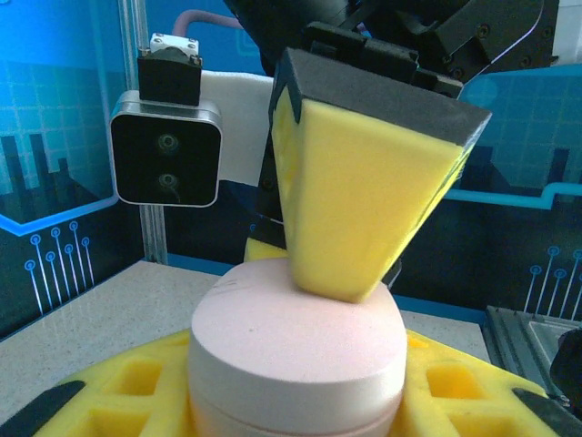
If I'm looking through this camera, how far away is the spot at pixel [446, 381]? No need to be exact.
7 centimetres from the camera.

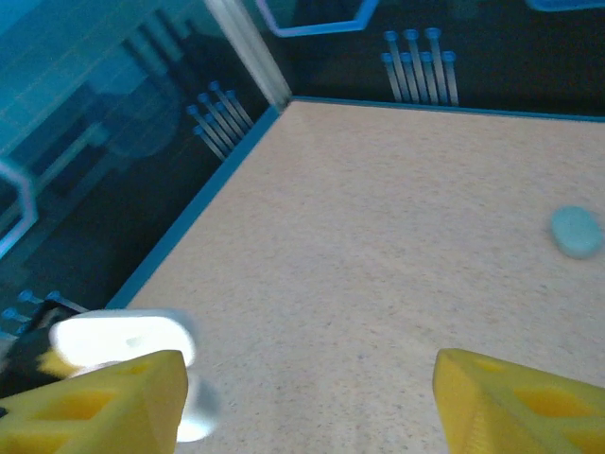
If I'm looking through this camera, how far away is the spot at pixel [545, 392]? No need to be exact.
7 centimetres from the camera.

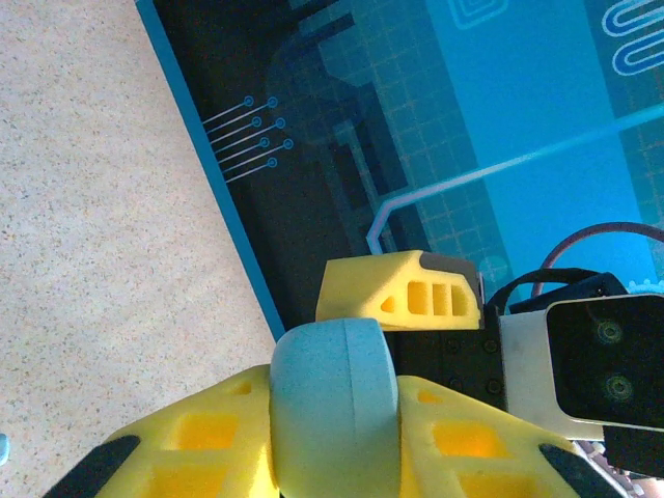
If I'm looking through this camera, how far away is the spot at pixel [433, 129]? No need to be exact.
62 centimetres from the camera.

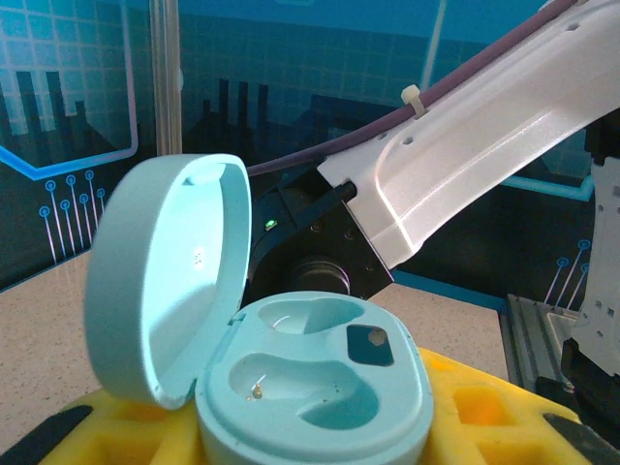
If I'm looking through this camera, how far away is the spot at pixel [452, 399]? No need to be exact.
6 centimetres from the camera.

